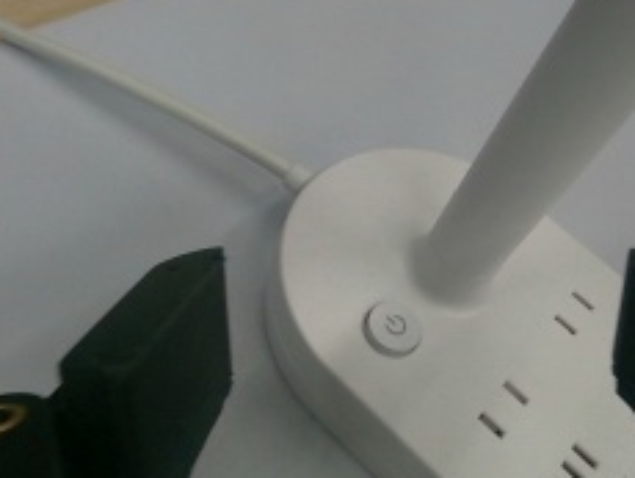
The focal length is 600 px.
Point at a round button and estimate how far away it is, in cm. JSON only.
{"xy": [393, 321], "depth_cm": 16.3}
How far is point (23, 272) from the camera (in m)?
0.176
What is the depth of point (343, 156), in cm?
23.7
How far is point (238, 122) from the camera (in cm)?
23.2
